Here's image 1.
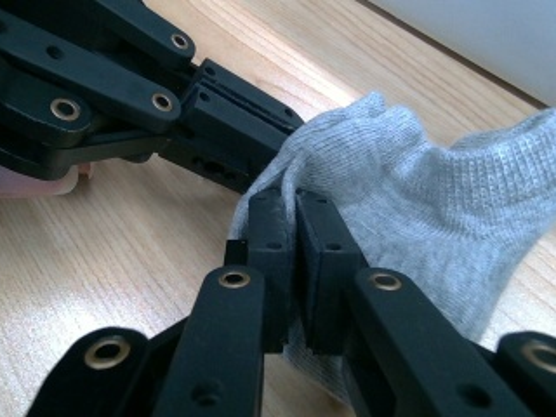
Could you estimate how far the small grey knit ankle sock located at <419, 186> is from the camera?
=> 3.5 inches.
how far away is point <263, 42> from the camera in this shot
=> 6.7 inches.
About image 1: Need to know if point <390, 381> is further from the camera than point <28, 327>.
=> No.
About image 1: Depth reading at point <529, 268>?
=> 4.8 inches.
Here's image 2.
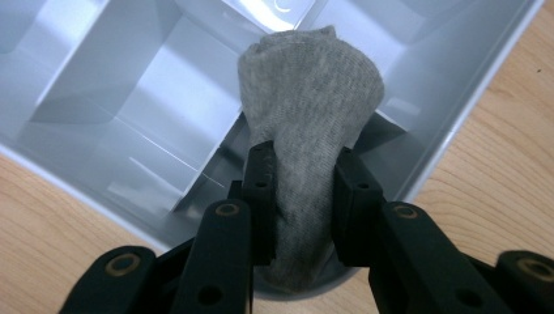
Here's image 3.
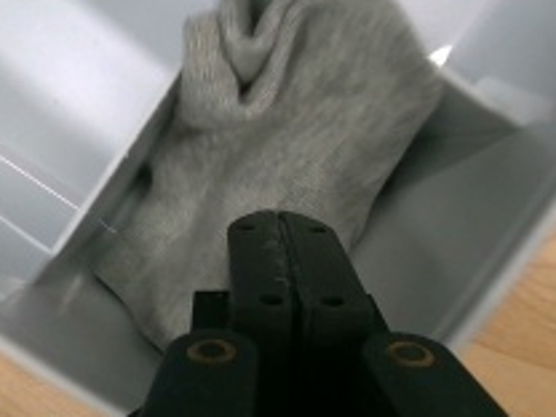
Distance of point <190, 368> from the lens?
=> 2.5 inches.
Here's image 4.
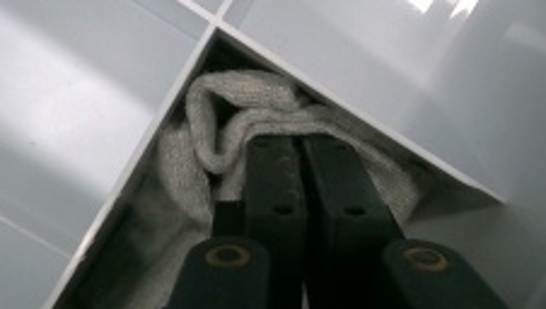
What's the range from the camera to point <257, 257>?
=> 2.7 inches.
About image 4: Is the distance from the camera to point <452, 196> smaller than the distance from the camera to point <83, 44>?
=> Yes.
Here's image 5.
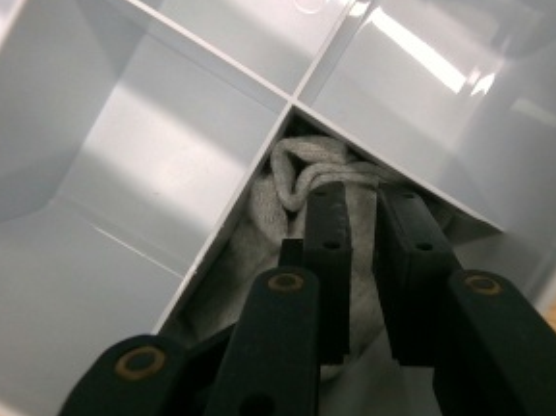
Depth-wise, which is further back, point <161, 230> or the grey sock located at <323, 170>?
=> Point <161, 230>.
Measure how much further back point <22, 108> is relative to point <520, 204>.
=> 0.9 inches.
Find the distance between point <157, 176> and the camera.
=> 6.1 inches.
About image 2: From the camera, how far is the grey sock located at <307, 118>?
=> 3.6 inches.
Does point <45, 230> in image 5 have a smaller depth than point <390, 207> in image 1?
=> No.
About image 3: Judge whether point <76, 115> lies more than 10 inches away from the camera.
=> No.
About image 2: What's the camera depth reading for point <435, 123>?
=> 3.9 inches.
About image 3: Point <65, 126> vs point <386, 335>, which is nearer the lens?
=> Point <386, 335>.
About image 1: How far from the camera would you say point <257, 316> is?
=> 2.3 inches.
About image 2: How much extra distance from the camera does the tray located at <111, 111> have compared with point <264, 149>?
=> 2.1 inches.
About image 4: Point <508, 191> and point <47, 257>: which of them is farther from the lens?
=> Point <47, 257>.
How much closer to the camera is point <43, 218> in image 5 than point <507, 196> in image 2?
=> 1.1 inches.
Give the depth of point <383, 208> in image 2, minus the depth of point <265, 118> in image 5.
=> -3.0 inches.
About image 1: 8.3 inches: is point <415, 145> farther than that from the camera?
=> No.
